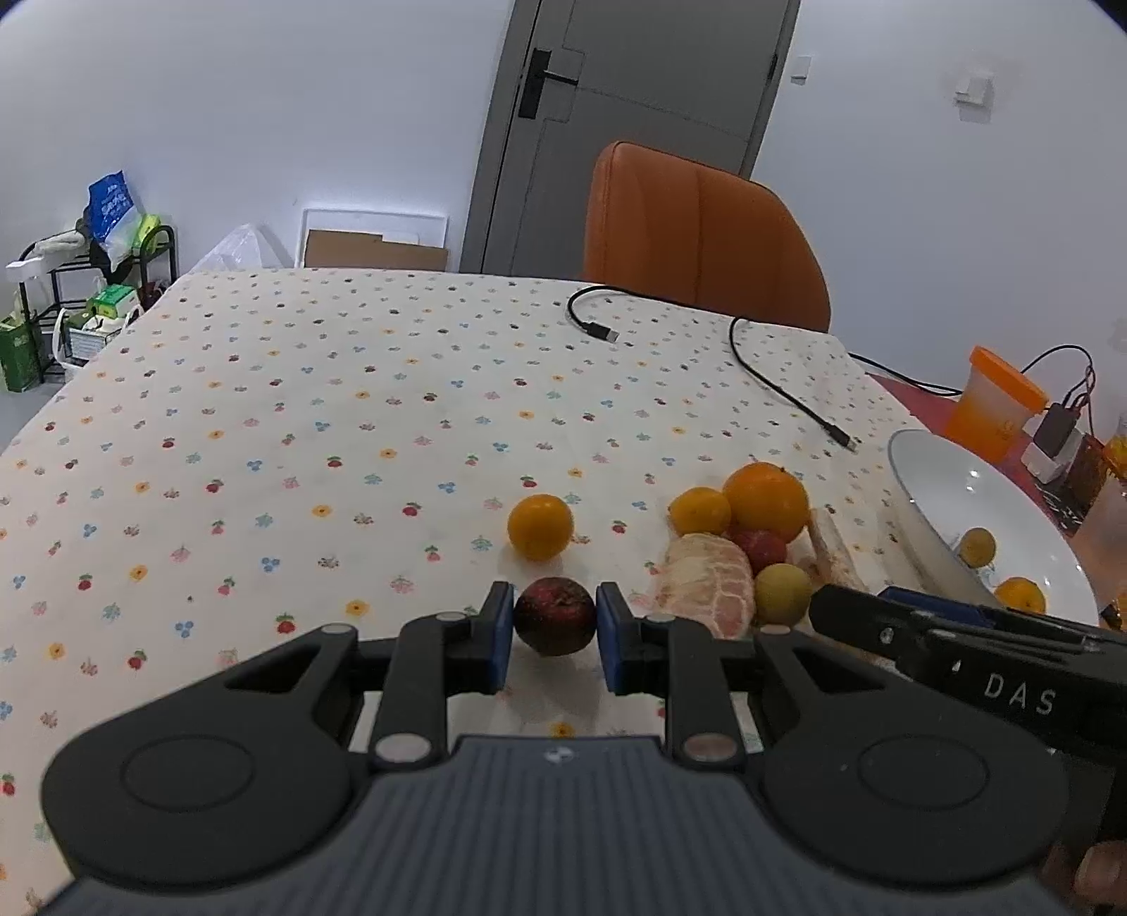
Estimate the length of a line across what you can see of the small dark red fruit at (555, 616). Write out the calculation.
True span: about 2.2 cm
Edges: (555, 577), (555, 657)
Span in the image = 657 - 577 = 80 px
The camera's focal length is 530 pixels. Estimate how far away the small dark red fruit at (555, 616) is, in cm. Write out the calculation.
Distance = focal length * true span / span in the image = 530 * 2.2 / 80 = 14.6 cm
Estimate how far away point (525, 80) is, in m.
1.220
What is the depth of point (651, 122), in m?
1.357
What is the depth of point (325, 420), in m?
0.242
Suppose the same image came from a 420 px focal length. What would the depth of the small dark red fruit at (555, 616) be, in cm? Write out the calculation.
Distance = focal length * true span / span in the image = 420 * 2.2 / 80 = 11.6 cm
